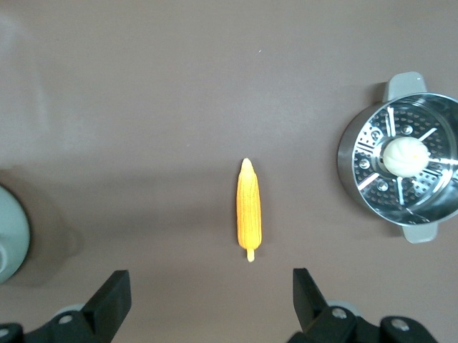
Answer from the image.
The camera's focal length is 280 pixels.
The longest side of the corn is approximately 0.215 m.
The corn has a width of 0.047 m.
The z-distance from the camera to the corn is 0.551 m.
